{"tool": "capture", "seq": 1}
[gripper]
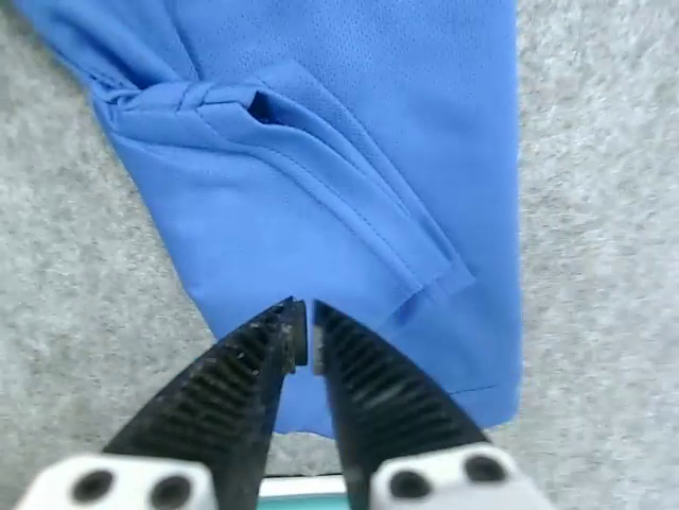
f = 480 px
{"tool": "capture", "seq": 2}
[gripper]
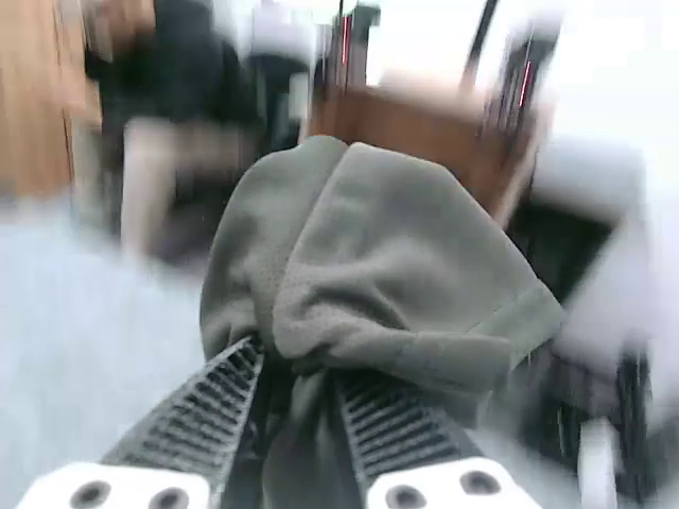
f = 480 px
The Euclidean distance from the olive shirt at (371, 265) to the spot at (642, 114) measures 97.7 cm.
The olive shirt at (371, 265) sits 11.7 cm from the camera.
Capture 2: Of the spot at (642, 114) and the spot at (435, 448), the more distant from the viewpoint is the spot at (642, 114).
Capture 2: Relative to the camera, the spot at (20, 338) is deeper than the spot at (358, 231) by 36.9 cm.
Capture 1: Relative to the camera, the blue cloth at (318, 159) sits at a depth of 15.3 cm.
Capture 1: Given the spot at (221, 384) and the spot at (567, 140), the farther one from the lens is the spot at (567, 140).
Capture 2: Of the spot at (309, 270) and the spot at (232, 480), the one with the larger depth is the spot at (309, 270).
